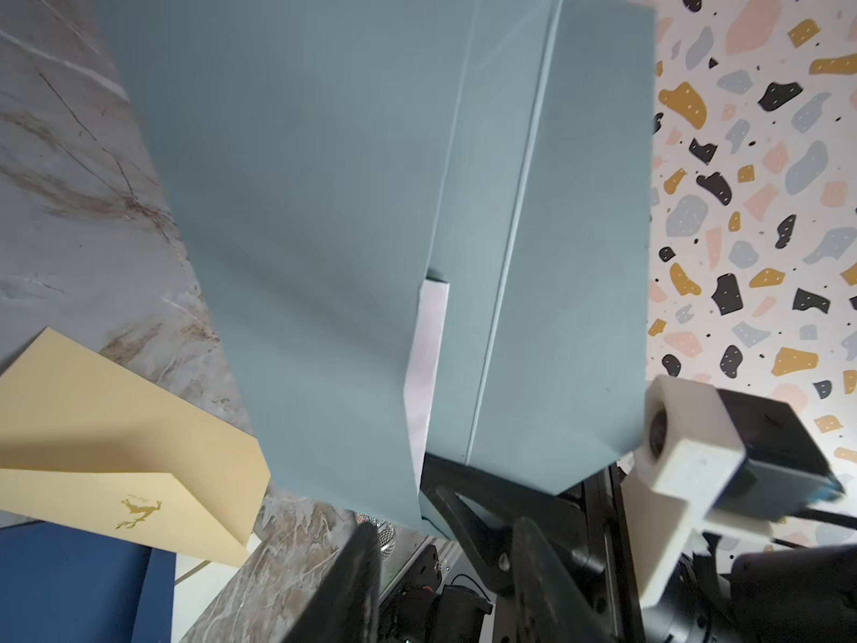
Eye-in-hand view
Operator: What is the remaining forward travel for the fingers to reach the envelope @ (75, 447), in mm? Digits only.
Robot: 147
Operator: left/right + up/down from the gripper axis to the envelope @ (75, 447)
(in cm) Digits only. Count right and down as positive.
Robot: [-28.6, 10.7]
